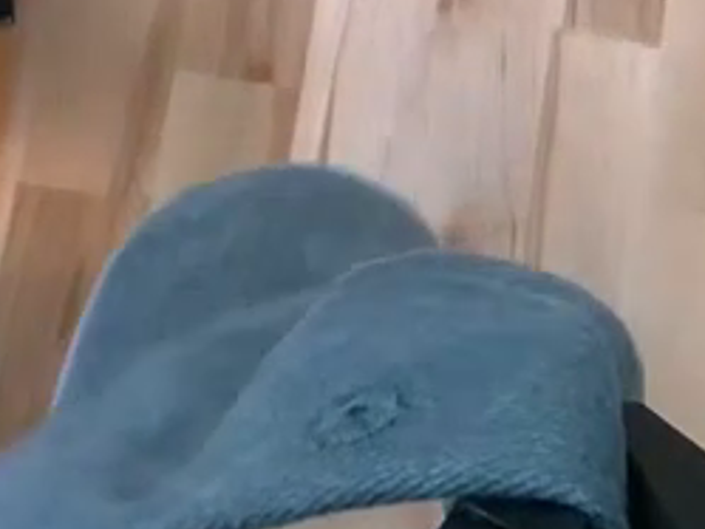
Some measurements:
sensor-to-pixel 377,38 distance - 35.3 cm
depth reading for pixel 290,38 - 35.2 cm
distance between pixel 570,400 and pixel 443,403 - 1.3 cm
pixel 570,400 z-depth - 9.0 cm
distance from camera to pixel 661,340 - 33.5 cm
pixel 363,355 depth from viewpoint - 10.5 cm
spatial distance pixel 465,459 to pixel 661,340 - 27.4 cm
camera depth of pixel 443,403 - 9.3 cm
